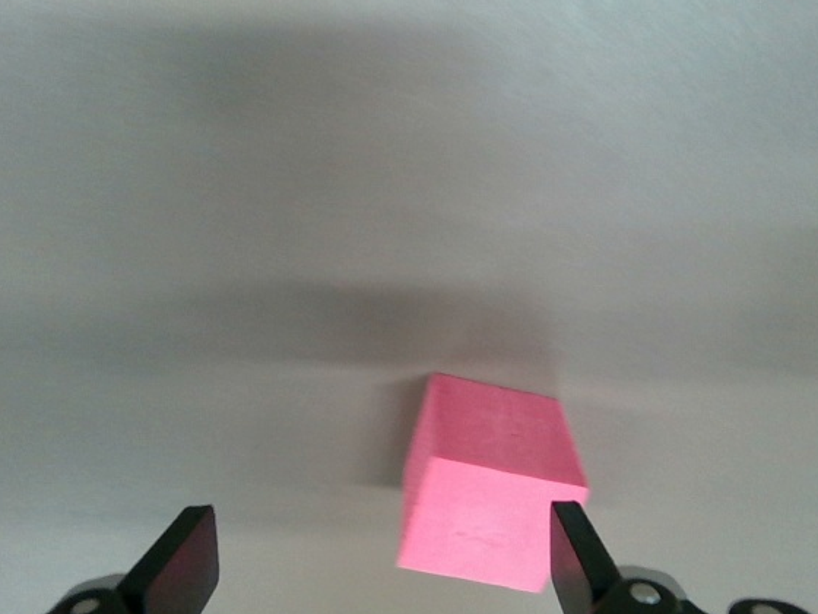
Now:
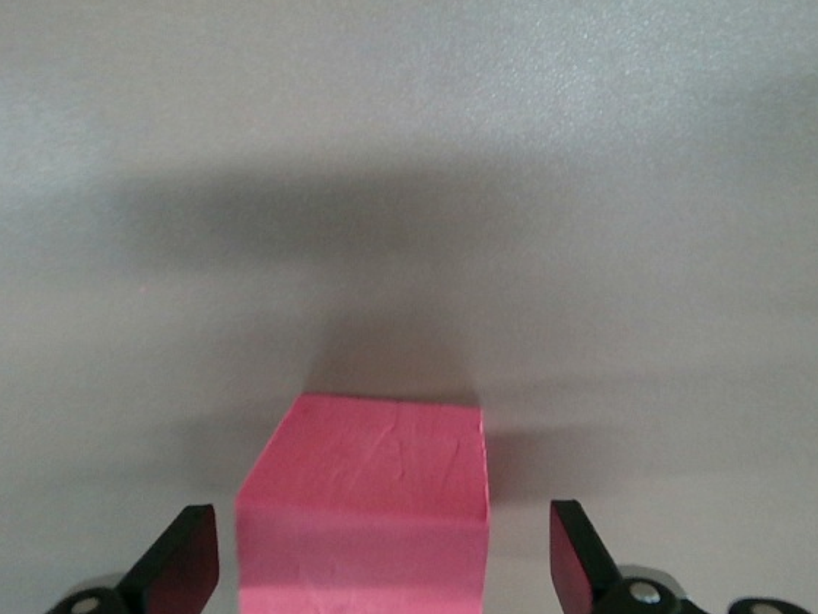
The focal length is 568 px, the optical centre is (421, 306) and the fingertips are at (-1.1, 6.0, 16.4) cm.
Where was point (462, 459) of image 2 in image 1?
[561, 441]
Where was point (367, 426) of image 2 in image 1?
[490, 406]
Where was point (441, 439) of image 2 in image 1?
[543, 424]
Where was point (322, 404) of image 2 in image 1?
[452, 383]
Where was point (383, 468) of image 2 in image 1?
[512, 439]
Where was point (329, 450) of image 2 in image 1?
[473, 422]
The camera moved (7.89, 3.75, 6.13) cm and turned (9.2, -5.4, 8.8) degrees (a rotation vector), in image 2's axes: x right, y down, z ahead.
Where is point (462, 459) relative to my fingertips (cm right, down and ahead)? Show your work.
Same point in image 1: (561, 441)
Lens distortion: small
Corrected for the turn = (561, 441) rotated by (-9.2, 5.4, -8.8) degrees = (656, 518)
Parallax in x = 656 - 462 = 194 px
Pixels from centre = 656 - 421 = 235 px
Depth = (focal length · move right - pixels from centre · move ahead) / parallax = (568 · 7.89 - 235 · 6.13) / 194 = (4481.52 - 1440.55) / 194 = 3040.97 / 194 = 15.7 cm
Right of the camera = (x - centre x) · depth / focal length = (462 - 421) · 15.7 / 568 = 1.1 cm
Down from the camera = (y - centre y) · depth / focal length = (459 - 306) · 15.7 / 568 = 4.2 cm
Offset = (right, down, depth) - fingertips = (1.1, 4.2, 15.7) - (-1.1, 6.0, 16.4) = (2.2, -1.8, -0.7) cm
Between the fingers? maybe
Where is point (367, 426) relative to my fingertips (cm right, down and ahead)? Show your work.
Same point in image 1: (490, 406)
Lens distortion: small
Corrected for the turn = (490, 406) rotated by (-9.2, 5.4, -8.8) degrees = (572, 489)
Parallax in x = 572 - 367 = 205 px
Pixels from centre = 572 - 421 = 151 px
Depth = (focal length · move right - pixels from centre · move ahead) / parallax = (568 · 7.89 - 151 · 6.13) / 205 = (4481.52 - 925.63) / 205 = 3555.89 / 205 = 17.3 cm
Right of the camera = (x - centre x) · depth / focal length = (367 - 421) · 17.3 / 568 = -1.6 cm
Down from the camera = (y - centre y) · depth / focal length = (426 - 306) · 17.3 / 568 = 3.7 cm
Offset = (right, down, depth) - fingertips = (-1.6, 3.7, 17.3) - (-1.1, 6.0, 16.4) = (-0.5, -2.3, 0.9) cm
Between the fingers? no
